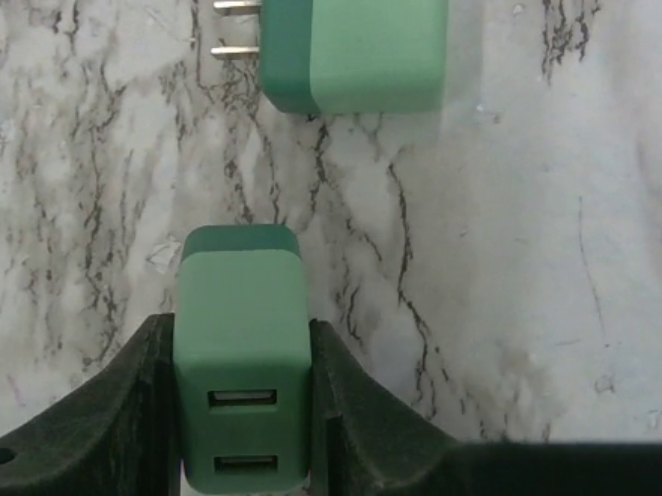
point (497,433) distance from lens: 6.8 inches
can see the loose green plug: Yes
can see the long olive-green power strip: No
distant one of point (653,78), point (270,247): Point (653,78)
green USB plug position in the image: (241,367)
